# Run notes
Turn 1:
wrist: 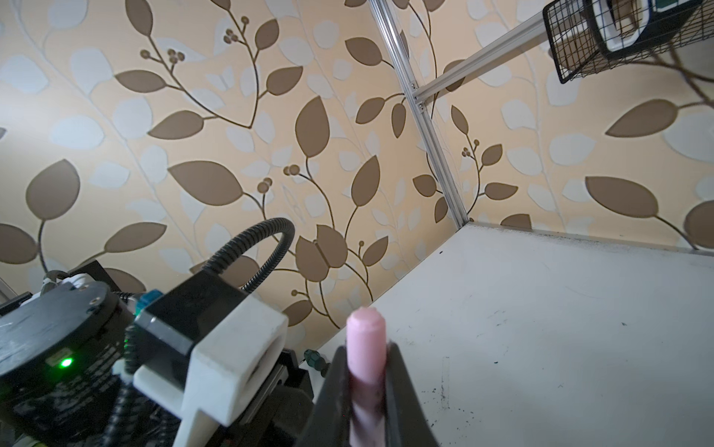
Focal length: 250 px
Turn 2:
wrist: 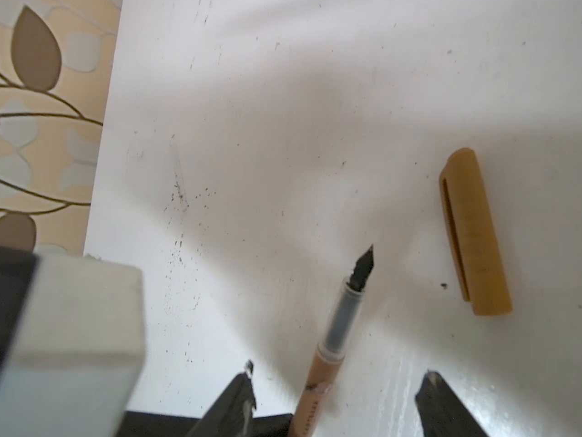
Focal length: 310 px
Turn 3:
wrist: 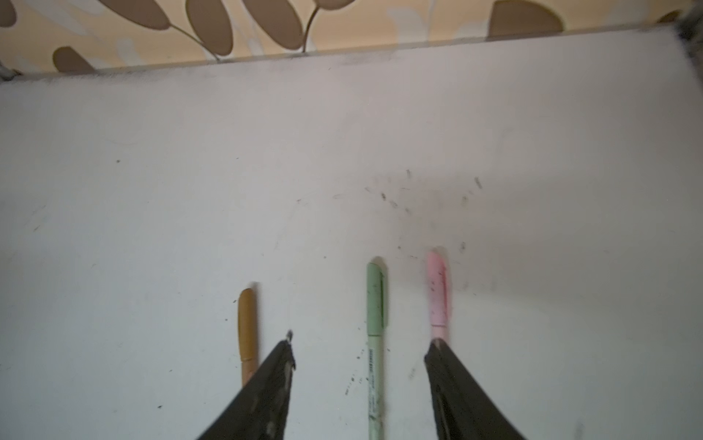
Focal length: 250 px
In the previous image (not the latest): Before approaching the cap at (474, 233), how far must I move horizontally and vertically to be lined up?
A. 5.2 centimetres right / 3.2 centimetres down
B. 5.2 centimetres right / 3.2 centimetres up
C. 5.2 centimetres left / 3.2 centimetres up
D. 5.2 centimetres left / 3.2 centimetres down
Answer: B.
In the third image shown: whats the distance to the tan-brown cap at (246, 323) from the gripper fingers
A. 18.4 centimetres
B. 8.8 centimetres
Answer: A.
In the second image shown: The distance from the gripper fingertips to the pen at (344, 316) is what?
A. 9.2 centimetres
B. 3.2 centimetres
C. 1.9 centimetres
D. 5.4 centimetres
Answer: B.
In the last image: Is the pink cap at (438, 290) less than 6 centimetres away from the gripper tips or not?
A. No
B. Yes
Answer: A.
